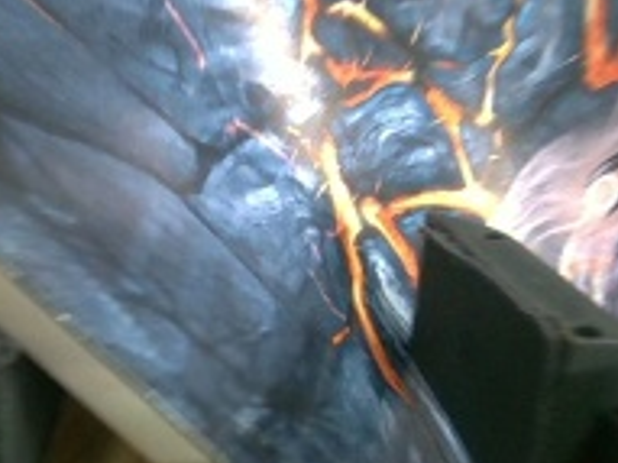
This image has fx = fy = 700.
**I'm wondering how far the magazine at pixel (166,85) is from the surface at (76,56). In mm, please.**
14 mm

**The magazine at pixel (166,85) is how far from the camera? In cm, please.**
9.2 cm

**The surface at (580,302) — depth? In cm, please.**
8.1 cm

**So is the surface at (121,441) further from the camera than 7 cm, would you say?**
yes

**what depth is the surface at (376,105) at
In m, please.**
0.134 m

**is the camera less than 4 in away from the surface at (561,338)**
yes

